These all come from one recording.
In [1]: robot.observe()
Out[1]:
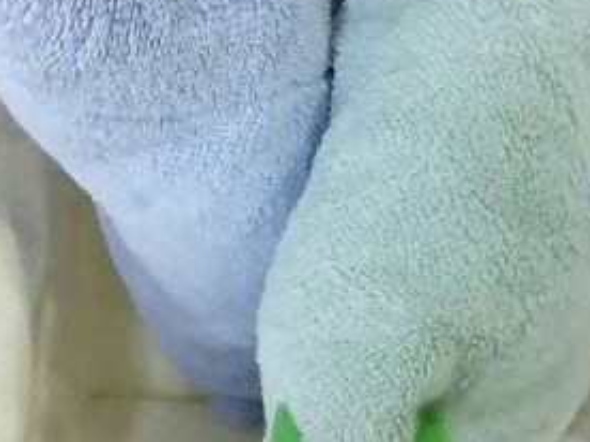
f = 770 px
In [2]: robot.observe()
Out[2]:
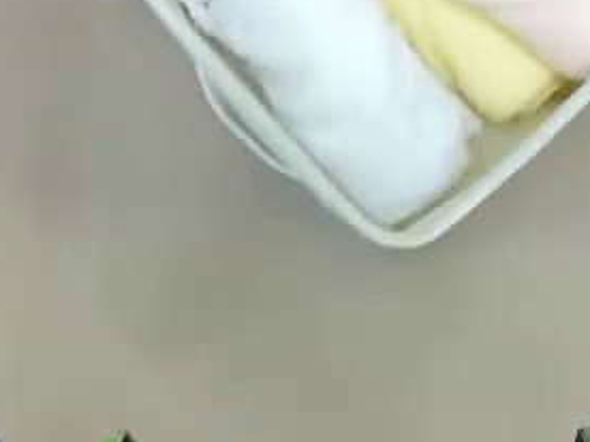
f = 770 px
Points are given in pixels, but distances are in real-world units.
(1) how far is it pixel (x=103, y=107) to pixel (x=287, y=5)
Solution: 160 mm
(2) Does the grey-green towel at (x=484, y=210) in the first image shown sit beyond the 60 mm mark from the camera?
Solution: Yes
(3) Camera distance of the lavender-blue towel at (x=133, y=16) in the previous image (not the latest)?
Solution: 138 mm
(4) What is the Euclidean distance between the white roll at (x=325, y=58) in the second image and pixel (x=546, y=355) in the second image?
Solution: 250 mm
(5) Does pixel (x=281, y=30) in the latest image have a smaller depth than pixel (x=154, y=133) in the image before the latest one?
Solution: No
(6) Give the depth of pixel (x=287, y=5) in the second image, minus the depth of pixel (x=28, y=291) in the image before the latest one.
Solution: 184 mm
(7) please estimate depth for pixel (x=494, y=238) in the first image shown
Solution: 134 mm
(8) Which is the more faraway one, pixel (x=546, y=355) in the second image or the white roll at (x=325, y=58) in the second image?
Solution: Pixel (x=546, y=355) in the second image
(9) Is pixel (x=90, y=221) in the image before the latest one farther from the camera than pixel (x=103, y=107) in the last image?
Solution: No
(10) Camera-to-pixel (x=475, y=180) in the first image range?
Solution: 134 mm
